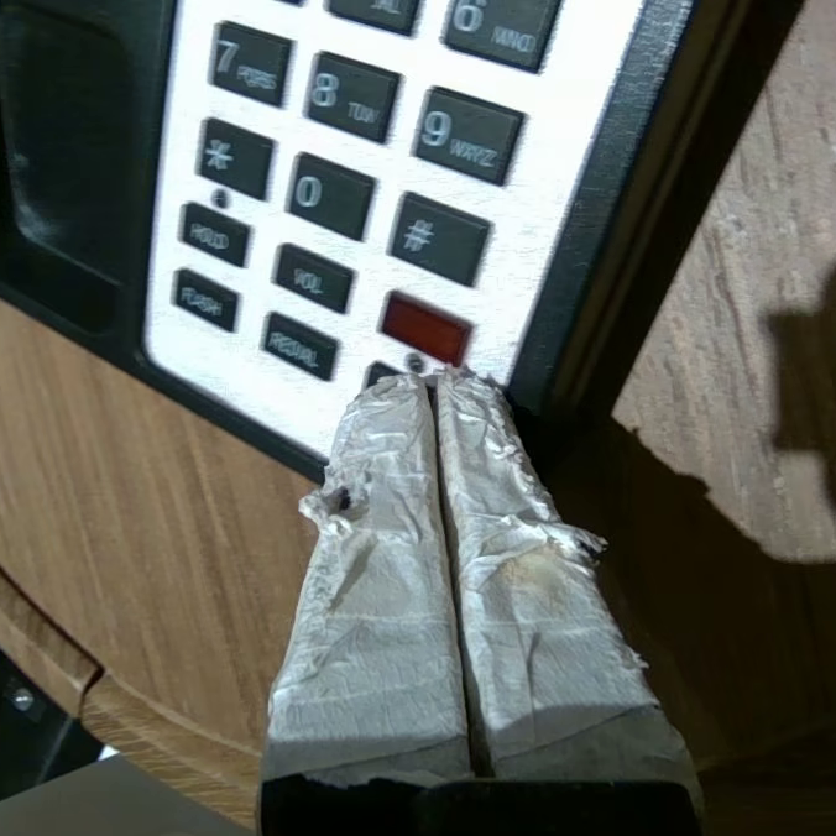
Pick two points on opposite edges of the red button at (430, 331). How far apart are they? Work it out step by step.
True size ≈ 1.4 cm
Edge pixels: (385, 310), (465, 347)
Size in pixels = √((465 - 385)² + (347 - 310)²) = 88 px
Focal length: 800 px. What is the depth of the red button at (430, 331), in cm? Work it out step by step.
Distance from the camera = focal length × true size / size in pixels = 800 × 1.4 / 88 = 12.7 cm
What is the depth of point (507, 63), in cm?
10.4
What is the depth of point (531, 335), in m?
0.114
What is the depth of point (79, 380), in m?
0.220
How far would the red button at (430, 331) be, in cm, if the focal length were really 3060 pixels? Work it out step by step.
Distance from the camera = focal length × true size / size in pixels = 3060 × 1.4 / 88 = 48.7 cm
